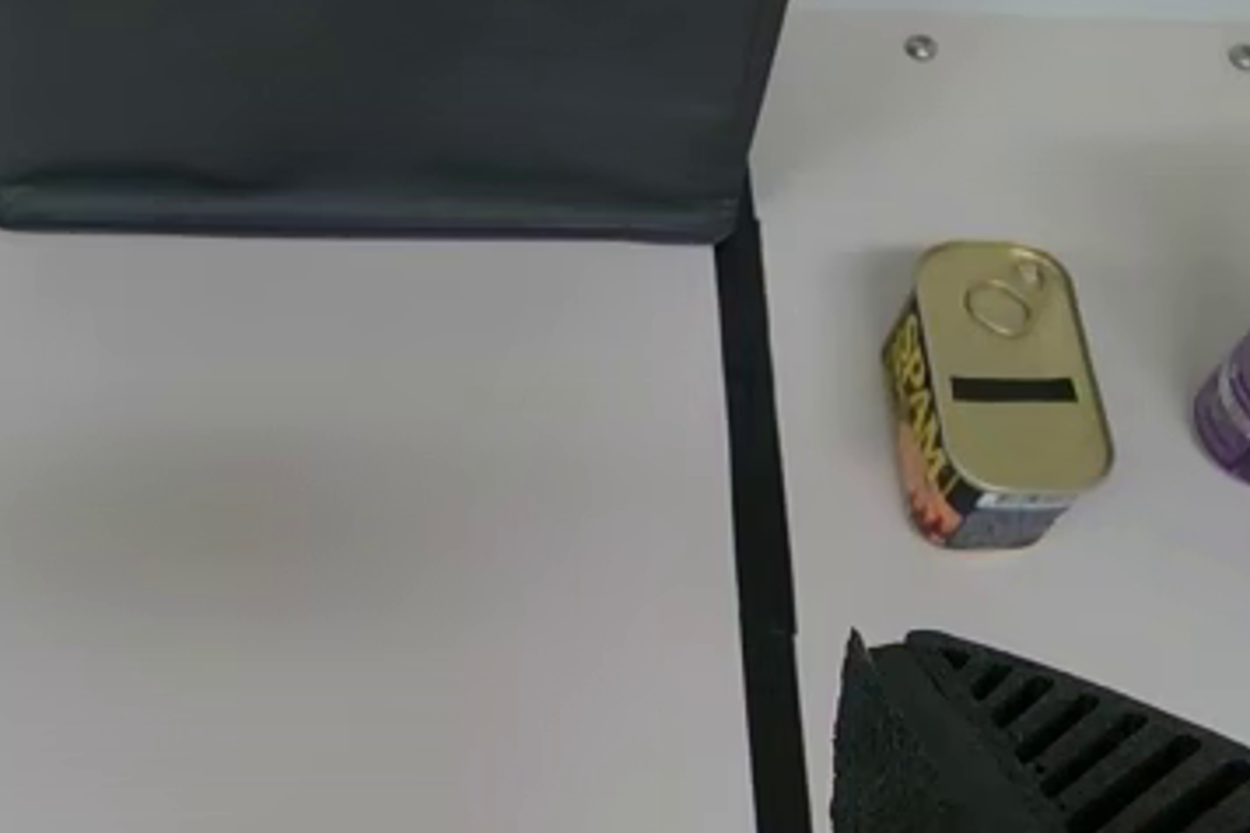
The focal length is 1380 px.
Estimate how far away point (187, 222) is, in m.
0.54
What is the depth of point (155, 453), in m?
0.50
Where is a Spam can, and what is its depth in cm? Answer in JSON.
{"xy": [996, 393], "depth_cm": 46.4}
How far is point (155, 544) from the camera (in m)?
0.49
